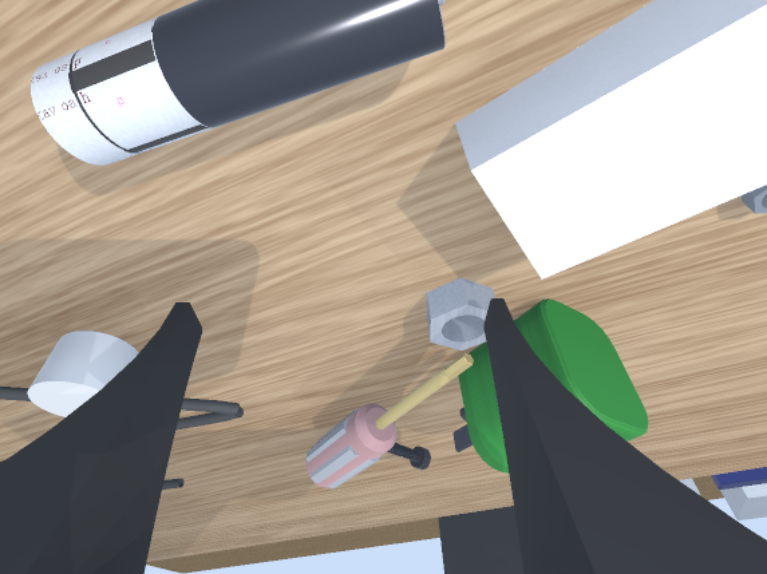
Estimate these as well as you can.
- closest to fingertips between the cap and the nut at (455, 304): nut
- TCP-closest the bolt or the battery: battery
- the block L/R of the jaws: right
